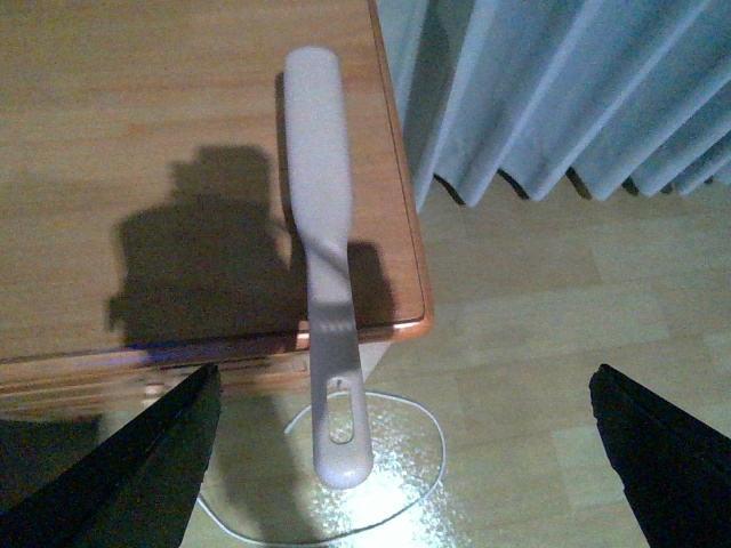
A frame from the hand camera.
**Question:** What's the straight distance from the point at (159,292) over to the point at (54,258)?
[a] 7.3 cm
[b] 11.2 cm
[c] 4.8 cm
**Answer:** a

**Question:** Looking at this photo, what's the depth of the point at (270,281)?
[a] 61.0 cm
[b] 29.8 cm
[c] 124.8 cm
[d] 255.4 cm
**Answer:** b

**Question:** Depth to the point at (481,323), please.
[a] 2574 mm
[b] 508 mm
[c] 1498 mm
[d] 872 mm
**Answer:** d

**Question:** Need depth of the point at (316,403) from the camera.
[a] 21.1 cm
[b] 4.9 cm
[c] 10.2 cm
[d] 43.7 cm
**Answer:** a

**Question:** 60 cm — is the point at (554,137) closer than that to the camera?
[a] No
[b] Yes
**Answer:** a

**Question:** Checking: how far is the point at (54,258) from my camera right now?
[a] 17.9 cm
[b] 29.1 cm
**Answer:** b

